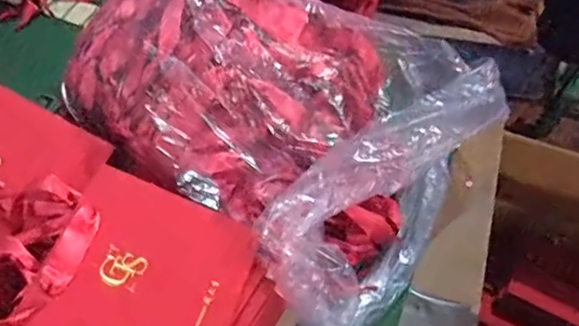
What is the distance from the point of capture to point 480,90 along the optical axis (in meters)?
0.466

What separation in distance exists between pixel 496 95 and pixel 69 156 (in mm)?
371

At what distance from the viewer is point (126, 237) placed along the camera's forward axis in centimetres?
39.9

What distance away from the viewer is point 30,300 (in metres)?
0.363

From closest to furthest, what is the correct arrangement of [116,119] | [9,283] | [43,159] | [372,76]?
[9,283]
[43,159]
[116,119]
[372,76]

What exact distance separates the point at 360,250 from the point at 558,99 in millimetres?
810

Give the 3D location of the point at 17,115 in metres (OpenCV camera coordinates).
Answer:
(-0.231, -0.040, 0.455)

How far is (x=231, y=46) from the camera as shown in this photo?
19.19 inches

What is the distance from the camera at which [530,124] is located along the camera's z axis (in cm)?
117.7

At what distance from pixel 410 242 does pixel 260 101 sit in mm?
188

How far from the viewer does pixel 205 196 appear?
1.479 feet

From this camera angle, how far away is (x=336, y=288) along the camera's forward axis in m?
0.427

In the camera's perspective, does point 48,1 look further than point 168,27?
Yes

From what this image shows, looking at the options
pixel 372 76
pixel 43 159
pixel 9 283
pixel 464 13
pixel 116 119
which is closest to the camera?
pixel 9 283

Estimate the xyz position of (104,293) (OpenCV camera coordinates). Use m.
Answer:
(-0.132, 0.093, 0.381)

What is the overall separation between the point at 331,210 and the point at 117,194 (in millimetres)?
166

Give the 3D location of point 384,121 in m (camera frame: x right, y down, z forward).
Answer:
(0.078, -0.034, 0.449)

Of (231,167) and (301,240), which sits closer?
(301,240)

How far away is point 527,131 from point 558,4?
35.0 centimetres

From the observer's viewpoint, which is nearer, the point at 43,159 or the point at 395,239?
the point at 43,159

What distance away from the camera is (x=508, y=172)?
0.791 meters

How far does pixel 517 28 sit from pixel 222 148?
43.7cm

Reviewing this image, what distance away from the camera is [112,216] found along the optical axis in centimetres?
40.2
